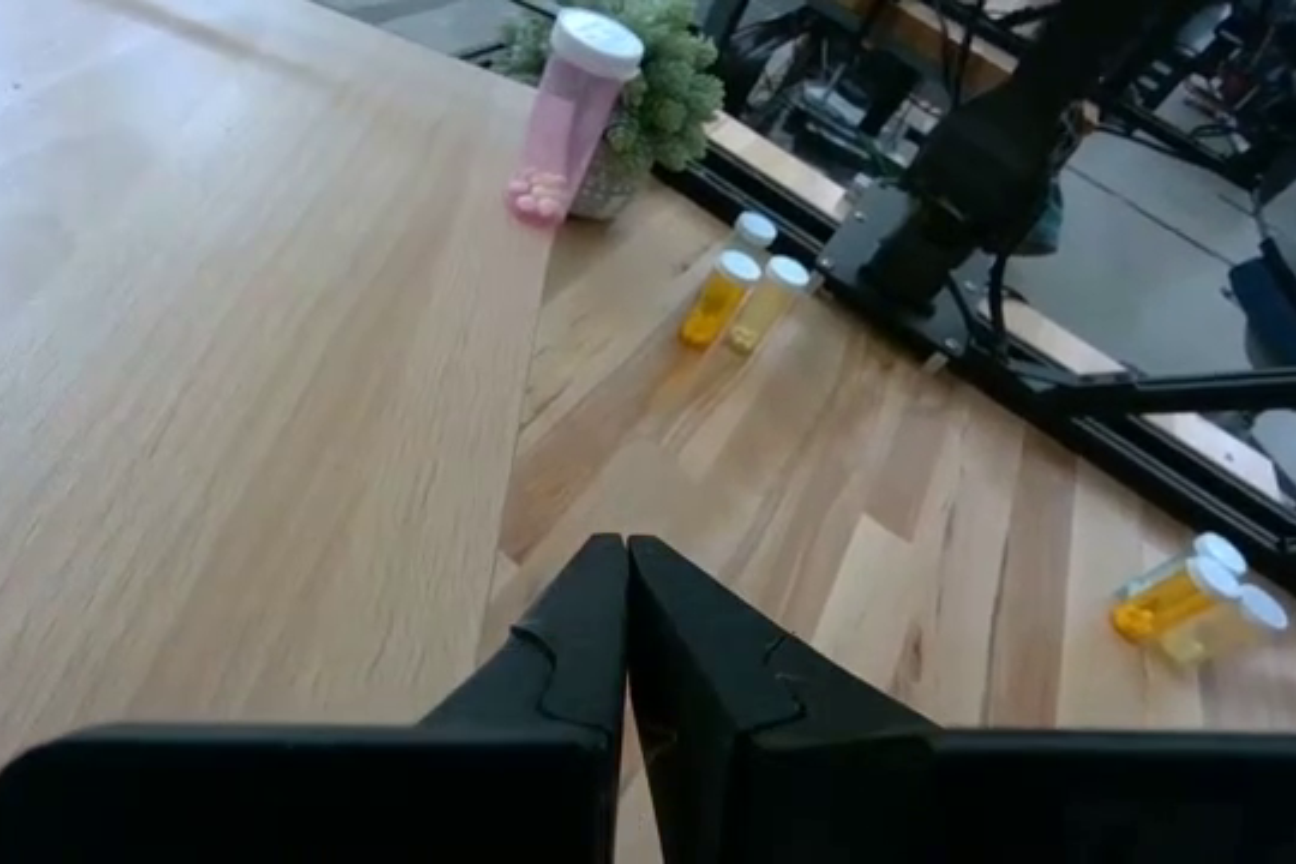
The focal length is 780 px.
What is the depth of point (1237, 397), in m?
0.499
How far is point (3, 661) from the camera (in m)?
0.133
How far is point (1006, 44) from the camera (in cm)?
138.0
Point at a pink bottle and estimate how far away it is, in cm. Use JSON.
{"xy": [553, 169], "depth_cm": 27.2}
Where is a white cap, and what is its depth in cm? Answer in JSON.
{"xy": [757, 229], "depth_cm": 50.0}
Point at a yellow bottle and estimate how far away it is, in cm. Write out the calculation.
Pixel: (735, 274)
Edges: (693, 347), (744, 255)
Apparent size = √((744 - 693)² + (347 - 255)²) = 105 px
Real size ≈ 6.6 cm
Distance from the camera = focal length × real size / apparent size = 780 × 6.6 / 105 = 49.0 cm
